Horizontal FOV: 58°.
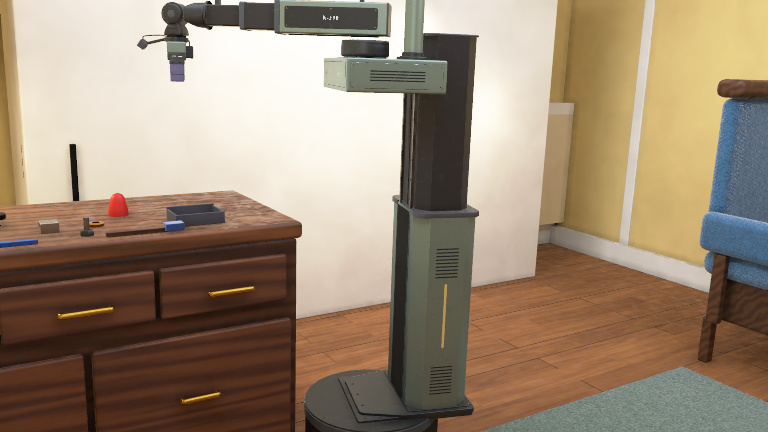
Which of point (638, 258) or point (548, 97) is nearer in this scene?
point (548, 97)

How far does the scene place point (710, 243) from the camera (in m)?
3.07

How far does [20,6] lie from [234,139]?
100.5cm

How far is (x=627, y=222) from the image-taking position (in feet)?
15.71

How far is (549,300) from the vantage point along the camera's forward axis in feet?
13.25

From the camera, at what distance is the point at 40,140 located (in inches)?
109.80

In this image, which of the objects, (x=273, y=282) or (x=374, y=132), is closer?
(x=273, y=282)

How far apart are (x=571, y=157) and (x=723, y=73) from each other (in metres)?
1.29

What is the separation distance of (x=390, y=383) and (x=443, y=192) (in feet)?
2.35

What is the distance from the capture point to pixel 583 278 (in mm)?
4490

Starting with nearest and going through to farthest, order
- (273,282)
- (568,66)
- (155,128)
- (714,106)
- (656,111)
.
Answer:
(273,282), (155,128), (714,106), (656,111), (568,66)

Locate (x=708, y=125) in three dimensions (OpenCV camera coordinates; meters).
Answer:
(1.983, -0.553, 4.229)

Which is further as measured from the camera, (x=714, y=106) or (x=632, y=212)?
(x=632, y=212)

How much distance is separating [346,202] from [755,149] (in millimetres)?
1953

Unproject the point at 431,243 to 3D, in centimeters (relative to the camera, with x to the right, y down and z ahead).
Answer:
(14.1, 8.2, 205.5)

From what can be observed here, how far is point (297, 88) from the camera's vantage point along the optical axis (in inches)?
131.49

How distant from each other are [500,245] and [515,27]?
1.30 meters

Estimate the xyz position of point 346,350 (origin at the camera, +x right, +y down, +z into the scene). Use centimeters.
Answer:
(-17.5, 62.9, 323.8)

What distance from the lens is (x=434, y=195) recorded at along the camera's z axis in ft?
6.74

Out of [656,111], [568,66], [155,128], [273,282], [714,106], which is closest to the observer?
[273,282]

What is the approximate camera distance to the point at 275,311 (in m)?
2.07

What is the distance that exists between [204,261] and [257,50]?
156.1cm

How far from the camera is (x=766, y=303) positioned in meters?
2.97
